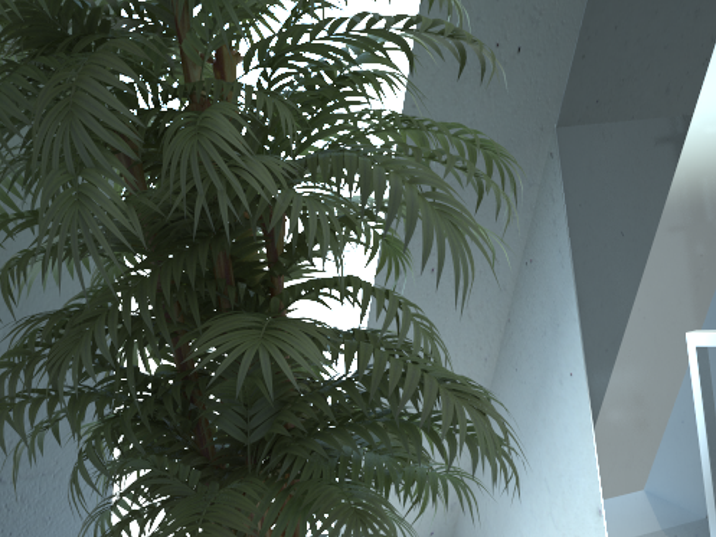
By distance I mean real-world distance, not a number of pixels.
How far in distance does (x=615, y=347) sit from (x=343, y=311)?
768mm

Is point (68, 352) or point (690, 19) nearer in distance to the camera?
point (68, 352)

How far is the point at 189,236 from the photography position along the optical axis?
1.86 meters

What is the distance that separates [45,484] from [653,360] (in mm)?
1516

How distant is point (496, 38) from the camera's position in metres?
2.98

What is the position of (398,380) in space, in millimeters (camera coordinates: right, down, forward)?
(52, 143, 1622)

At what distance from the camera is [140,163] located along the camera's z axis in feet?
6.37

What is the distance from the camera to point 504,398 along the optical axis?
360 centimetres

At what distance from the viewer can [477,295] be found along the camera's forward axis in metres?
3.43

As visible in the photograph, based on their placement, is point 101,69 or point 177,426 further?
point 177,426

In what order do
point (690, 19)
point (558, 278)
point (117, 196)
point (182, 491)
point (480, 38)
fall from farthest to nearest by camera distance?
1. point (558, 278)
2. point (480, 38)
3. point (690, 19)
4. point (182, 491)
5. point (117, 196)

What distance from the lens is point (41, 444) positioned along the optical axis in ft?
6.70

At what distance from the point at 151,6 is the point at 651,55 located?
1313 mm

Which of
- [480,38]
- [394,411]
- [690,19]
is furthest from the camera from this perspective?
[480,38]

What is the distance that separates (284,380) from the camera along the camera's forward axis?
186cm

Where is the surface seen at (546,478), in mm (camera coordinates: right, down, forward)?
(515, 573, 3440)

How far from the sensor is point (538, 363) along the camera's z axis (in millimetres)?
3409

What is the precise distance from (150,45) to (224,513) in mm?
624

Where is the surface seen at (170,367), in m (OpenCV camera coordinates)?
(-0.30, 0.16, 2.07)

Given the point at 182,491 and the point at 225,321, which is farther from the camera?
the point at 182,491

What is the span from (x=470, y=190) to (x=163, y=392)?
1526 mm

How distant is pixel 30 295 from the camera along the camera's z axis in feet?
9.35

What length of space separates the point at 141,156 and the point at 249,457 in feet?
1.62
